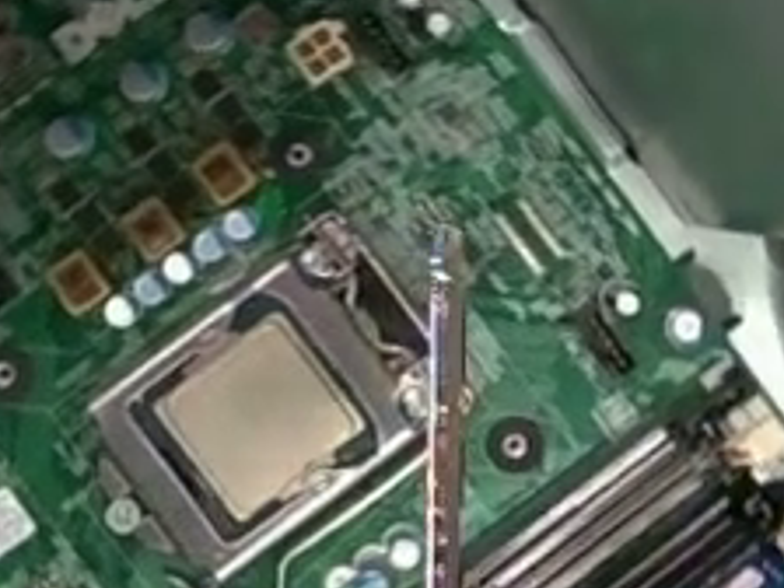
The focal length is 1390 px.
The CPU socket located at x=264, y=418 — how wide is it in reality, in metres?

It measures about 0.066 metres.

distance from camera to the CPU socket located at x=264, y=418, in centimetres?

That's 28.1 centimetres.

